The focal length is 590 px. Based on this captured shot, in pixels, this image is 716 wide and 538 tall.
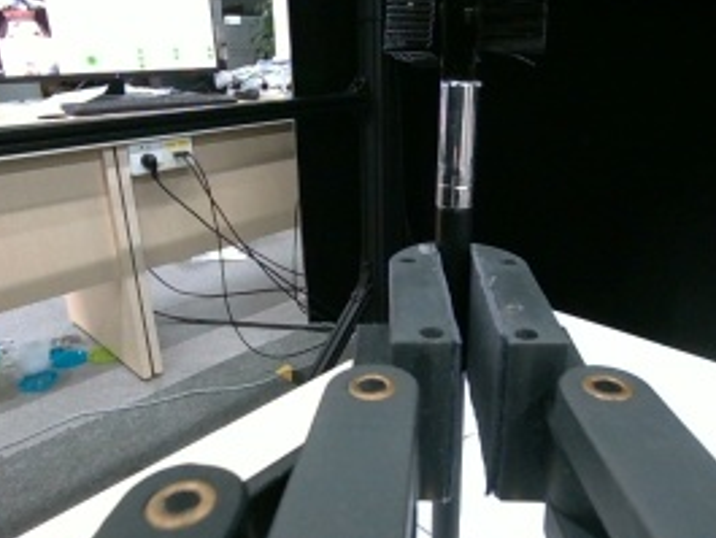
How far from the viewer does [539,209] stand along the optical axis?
3.948 ft

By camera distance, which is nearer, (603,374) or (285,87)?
(603,374)

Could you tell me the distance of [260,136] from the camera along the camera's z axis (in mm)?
1757

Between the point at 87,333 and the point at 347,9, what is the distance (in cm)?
137.9

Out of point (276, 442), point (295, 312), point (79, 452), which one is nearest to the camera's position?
point (276, 442)

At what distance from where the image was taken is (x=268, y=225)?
187.4cm

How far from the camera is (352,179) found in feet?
4.909

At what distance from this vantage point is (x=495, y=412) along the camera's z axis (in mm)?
80

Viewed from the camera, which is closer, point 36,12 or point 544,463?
point 544,463

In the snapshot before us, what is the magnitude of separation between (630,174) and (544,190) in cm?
18.2

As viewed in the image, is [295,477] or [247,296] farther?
[247,296]

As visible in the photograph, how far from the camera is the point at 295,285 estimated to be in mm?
1902

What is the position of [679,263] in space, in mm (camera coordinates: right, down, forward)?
(591, -10, 1031)

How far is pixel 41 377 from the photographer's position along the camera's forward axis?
1.777m

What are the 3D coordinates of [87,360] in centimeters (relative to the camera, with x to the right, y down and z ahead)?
(-82.9, 28.3, 188.6)

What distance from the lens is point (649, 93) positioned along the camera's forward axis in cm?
98.2

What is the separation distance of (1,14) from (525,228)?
4.775ft

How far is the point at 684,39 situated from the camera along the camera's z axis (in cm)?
92.1

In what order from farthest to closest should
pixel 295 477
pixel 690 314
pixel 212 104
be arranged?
pixel 212 104 → pixel 690 314 → pixel 295 477

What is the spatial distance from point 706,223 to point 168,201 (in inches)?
51.19

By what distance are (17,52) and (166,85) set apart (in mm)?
387

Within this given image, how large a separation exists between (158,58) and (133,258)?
0.635 metres

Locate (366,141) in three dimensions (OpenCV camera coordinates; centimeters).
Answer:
(2.2, -30.4, 140.1)
